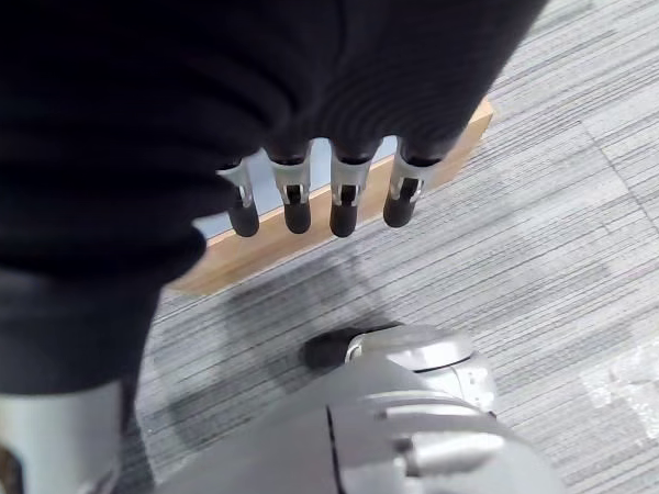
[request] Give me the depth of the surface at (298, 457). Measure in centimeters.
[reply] 16.8 centimeters.
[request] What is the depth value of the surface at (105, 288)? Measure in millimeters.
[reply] Close to 76 millimeters.
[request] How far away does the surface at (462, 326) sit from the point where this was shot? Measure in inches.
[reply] The surface at (462, 326) sits about 21.6 inches away.
